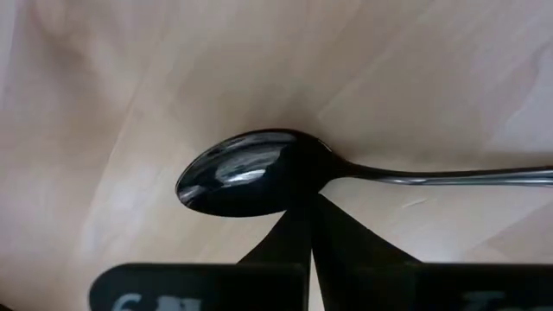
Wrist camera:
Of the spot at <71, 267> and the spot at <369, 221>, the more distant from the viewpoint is the spot at <71, 267>.
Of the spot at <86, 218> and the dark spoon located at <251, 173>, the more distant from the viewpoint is the spot at <86, 218>.
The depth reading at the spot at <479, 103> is 0.089 meters.
